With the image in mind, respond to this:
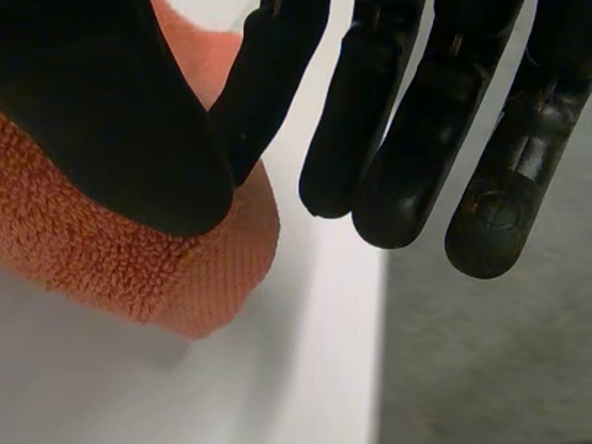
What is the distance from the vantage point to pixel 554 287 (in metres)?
0.79

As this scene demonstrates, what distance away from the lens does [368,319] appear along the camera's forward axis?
27.8cm

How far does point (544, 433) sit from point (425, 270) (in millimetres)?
401

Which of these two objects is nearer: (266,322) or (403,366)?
(266,322)

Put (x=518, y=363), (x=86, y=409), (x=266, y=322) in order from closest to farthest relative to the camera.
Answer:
(x=86, y=409)
(x=266, y=322)
(x=518, y=363)

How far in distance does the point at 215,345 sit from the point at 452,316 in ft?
2.39

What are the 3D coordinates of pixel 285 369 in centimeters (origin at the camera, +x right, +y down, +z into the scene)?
(-0.4, 5.9, 22.8)

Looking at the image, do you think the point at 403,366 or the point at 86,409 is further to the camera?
the point at 403,366

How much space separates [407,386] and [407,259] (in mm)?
287

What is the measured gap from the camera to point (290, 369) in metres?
0.23

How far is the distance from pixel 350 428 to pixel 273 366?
47 millimetres

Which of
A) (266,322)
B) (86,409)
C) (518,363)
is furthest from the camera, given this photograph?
(518,363)

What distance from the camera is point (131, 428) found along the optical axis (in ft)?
0.57

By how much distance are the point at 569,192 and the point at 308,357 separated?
610 millimetres

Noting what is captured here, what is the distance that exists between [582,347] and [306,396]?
0.75m

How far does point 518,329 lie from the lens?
854 mm

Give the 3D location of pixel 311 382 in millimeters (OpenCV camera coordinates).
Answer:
(6, 66, 234)

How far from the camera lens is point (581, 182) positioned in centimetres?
72.2

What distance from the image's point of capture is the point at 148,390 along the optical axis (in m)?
0.18

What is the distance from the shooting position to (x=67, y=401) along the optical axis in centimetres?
16.3

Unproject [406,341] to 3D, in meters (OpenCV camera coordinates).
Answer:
(0.182, 0.198, 0.935)

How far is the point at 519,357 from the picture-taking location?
0.88 m
